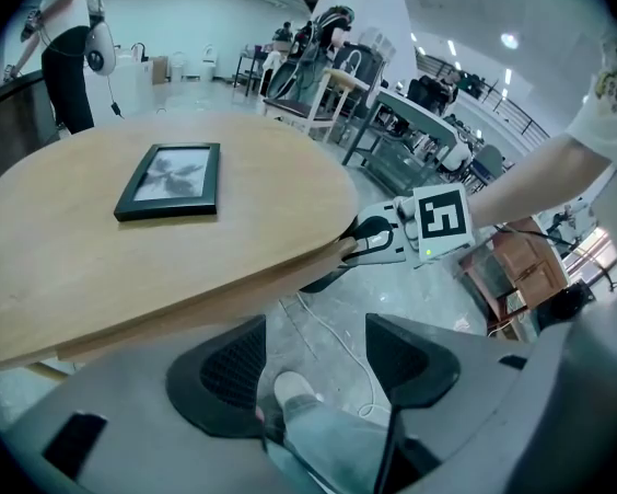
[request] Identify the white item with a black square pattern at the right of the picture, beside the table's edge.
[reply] It is a black-and-white square marker on a handheld device.
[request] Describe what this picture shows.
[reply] A wrist or gripper camera looks past two dark gripper fingers at a light wooden table with a framed picture on it, in a busy room with chairs, desks and people.
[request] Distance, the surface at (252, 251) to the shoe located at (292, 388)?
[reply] Approximately 478 mm.
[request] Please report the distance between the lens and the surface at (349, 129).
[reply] Approximately 1720 mm.
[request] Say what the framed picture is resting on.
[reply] The light wooden table
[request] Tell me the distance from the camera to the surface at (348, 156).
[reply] Approximately 1455 mm.
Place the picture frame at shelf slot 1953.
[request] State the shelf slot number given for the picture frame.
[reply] Slot 1953
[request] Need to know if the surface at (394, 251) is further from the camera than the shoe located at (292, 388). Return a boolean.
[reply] False
